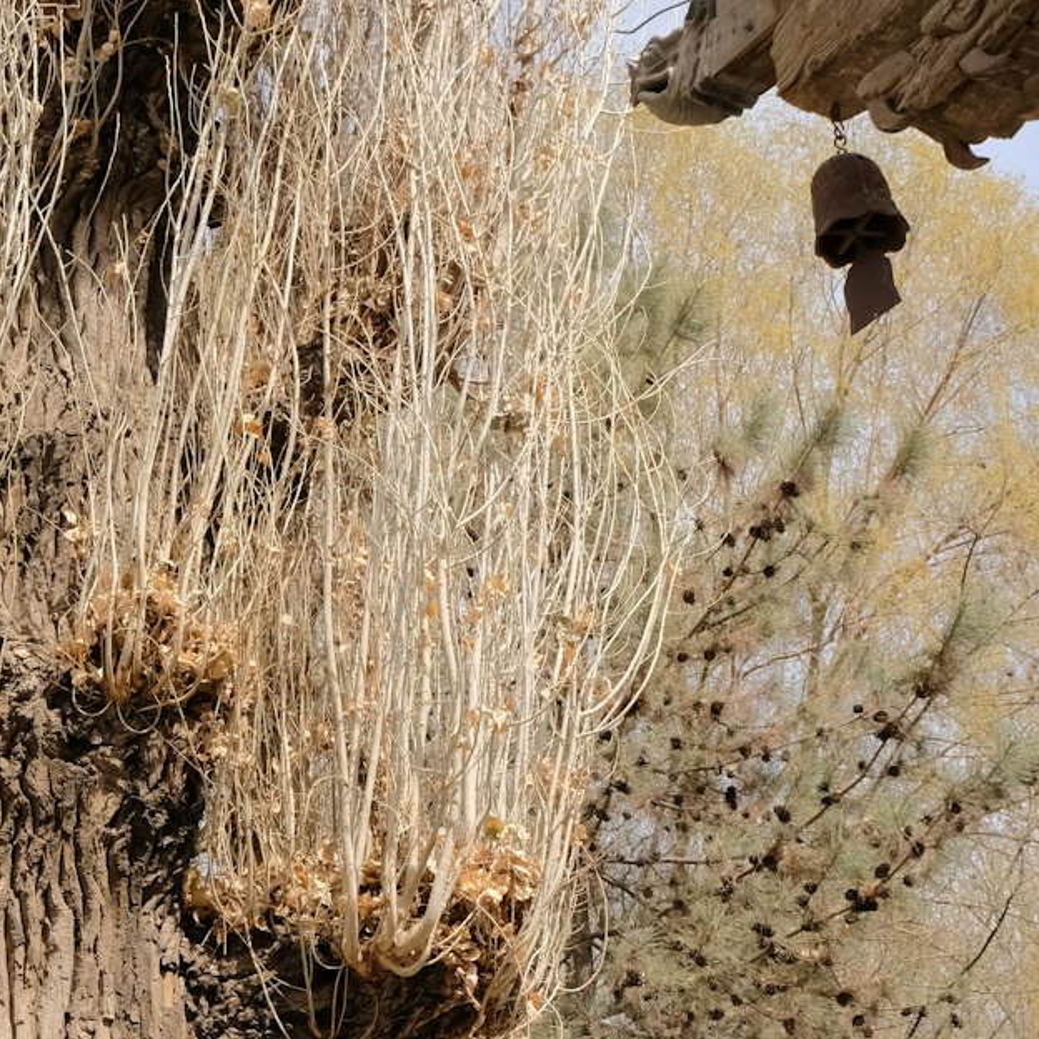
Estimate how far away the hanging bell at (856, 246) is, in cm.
334.4
